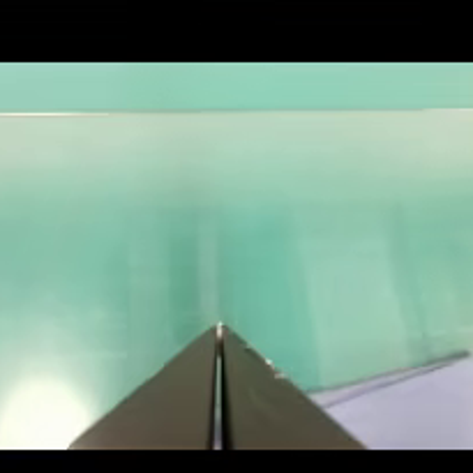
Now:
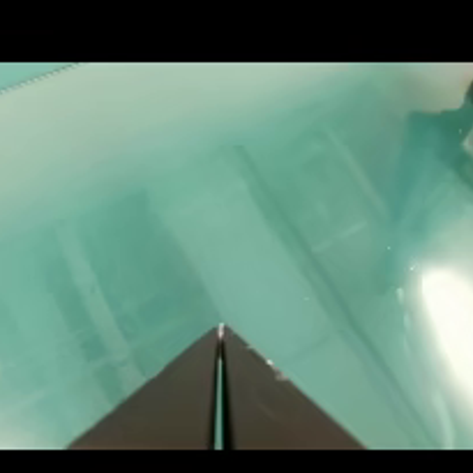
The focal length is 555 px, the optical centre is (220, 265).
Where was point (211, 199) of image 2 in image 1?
out of view
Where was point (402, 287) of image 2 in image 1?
out of view
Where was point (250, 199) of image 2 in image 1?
out of view
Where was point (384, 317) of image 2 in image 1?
out of view
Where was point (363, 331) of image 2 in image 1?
out of view
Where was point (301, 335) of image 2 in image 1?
out of view
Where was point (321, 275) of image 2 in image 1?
out of view
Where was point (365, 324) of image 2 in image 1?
out of view
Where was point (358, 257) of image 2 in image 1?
out of view
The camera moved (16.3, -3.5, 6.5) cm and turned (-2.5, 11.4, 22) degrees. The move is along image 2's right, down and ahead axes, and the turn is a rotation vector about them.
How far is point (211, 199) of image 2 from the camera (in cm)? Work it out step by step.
Match in image 1: out of view, so can't triangulate
Depth ≈ 53.6 cm
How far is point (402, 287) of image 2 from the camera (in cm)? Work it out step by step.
Match in image 1: out of view, so can't triangulate
Depth ≈ 50.9 cm
